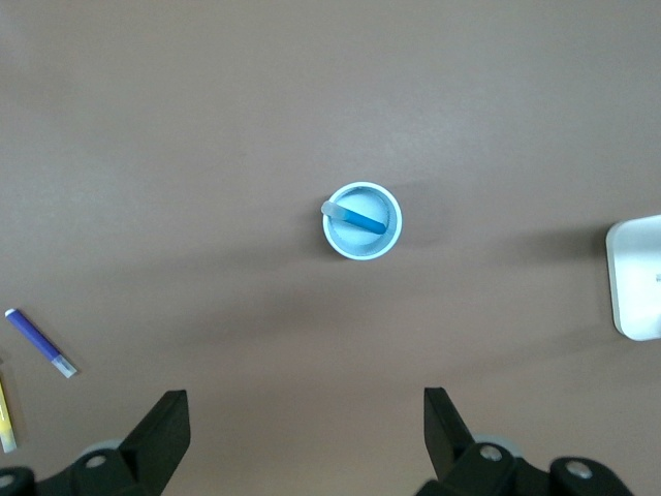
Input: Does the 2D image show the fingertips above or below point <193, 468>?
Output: above
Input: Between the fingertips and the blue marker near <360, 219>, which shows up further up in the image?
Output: the blue marker near <360, 219>
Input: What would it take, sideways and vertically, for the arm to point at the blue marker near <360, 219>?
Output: 5.1 centimeters to the right, then 5.7 centimeters up
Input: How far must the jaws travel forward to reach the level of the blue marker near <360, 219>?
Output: 36.7 centimeters
